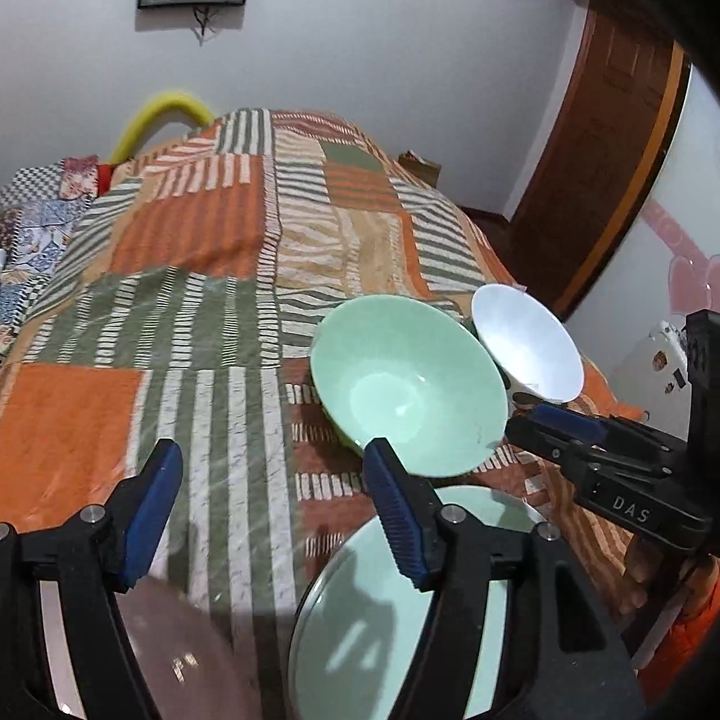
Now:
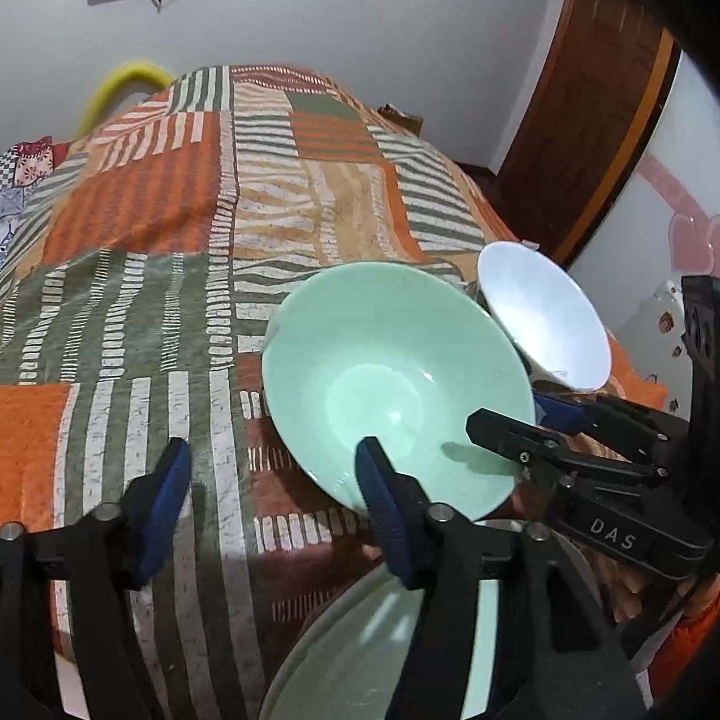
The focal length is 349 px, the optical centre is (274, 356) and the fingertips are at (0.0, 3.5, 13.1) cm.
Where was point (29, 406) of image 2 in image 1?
[105, 384]
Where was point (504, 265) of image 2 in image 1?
[495, 304]
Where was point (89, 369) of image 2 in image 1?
[161, 360]
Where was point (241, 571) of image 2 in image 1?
[284, 513]
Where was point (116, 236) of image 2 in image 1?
[180, 258]
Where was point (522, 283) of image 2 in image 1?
[510, 319]
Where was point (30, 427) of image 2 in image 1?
[106, 400]
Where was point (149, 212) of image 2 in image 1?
[206, 240]
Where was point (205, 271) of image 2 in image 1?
[253, 294]
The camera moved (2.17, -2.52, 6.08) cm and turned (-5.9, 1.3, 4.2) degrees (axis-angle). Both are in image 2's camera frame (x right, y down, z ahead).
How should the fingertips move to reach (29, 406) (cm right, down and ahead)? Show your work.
Match in image 1: (105, 384)
Lens distortion: too large to triangulate
Estimated depth: about 17.5 cm
Right of the camera: about -15.2 cm
Down from the camera: about 3.1 cm
From the fingertips = (right, down, depth) - fingertips = (-15.2, 3.1, 17.5) - (0.0, 3.5, 13.1) = (-15.2, -0.4, 4.4) cm
Between the fingers? no
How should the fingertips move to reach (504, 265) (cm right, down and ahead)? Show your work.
Match in image 1: (495, 304)
Lens distortion: large, but it has little effect on this depth
Corrected for the turn = (495, 304) rotated by (5.9, -1.3, -4.2) degrees = (483, 252)
Disparity in x = 483 - 504 = -21 px
Pixels from centre = 483 - 274 = 209 px
Depth = (focal length * move right - pixels from centre * move ahead) / disparity = (349 * 2.17 - 209 * 6.08) / (-21) = (757.33 - 1270.72) / (-21) = -513.39 / (-21) = 24.4 cm
Right of the camera: about 19.6 cm
Down from the camera: about -7.8 cm
From the fingertips = (right, down, depth) - fingertips = (19.6, -7.8, 24.4) - (0.0, 3.5, 13.1) = (19.6, -11.3, 11.3) cm
Between the fingers? no
